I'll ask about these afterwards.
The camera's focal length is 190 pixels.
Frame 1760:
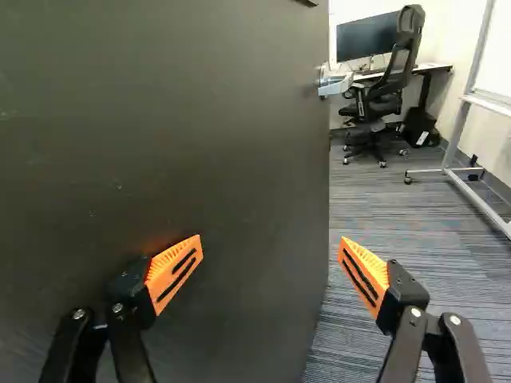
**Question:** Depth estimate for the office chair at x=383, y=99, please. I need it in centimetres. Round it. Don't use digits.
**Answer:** one hundred seventy-three centimetres

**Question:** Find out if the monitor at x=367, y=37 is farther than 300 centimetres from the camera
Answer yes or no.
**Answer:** no

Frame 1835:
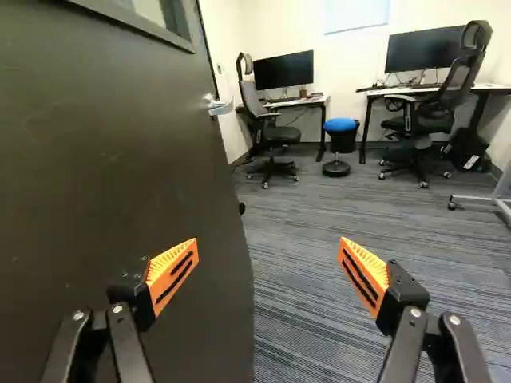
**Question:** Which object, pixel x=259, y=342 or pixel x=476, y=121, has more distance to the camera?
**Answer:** pixel x=476, y=121

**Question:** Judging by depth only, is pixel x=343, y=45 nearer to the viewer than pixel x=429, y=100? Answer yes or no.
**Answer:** no

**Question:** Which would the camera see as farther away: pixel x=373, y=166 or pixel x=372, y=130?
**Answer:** pixel x=372, y=130

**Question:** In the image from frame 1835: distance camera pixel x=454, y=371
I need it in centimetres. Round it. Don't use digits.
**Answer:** eight centimetres

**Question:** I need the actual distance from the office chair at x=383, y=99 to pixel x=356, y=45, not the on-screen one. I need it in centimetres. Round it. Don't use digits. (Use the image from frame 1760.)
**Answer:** ninety centimetres

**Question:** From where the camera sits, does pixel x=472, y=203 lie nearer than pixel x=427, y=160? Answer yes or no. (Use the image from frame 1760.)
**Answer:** yes

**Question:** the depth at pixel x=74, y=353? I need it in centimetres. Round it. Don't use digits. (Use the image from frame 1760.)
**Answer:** eight centimetres

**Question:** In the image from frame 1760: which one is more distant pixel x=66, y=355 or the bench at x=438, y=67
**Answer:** the bench at x=438, y=67

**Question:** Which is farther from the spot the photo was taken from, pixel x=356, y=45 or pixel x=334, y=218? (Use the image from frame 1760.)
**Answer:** pixel x=356, y=45

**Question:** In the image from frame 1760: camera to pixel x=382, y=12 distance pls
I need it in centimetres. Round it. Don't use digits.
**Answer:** two hundred seven centimetres

